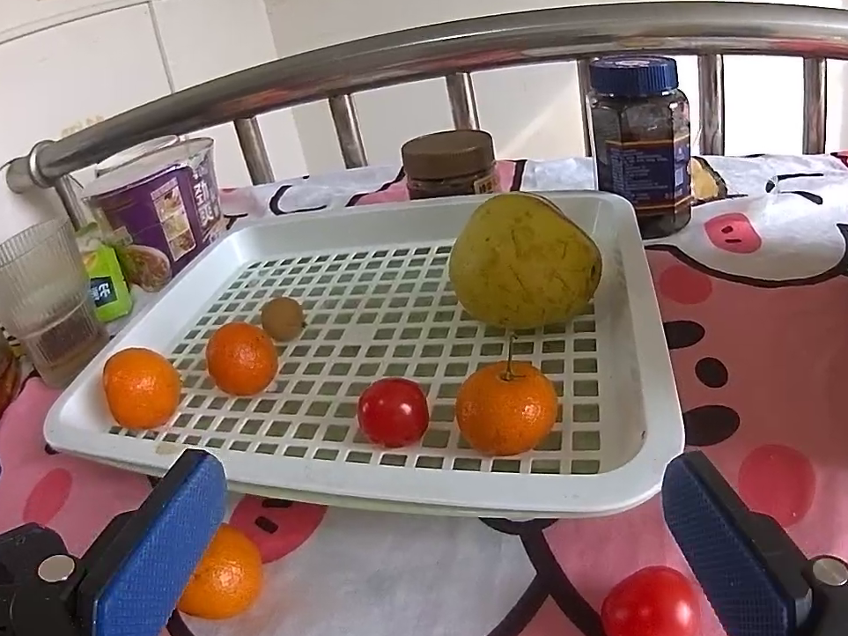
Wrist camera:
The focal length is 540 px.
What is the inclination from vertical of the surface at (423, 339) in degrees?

~88°

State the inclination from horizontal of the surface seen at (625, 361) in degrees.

~65°

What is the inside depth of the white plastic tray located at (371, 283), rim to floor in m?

~0.029 meters

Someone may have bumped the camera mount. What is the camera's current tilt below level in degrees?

~34°

